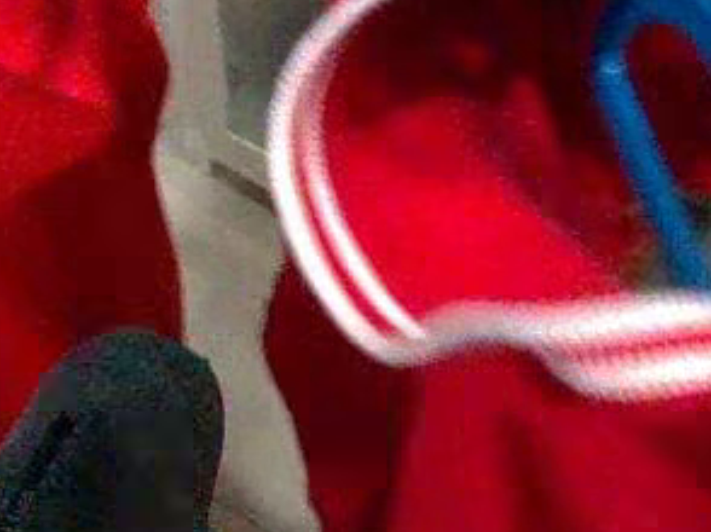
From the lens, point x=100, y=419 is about 7.8 cm away.
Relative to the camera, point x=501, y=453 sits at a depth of 11.4 cm.
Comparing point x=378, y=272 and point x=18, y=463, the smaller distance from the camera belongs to point x=18, y=463.
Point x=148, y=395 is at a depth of 8.7 cm.
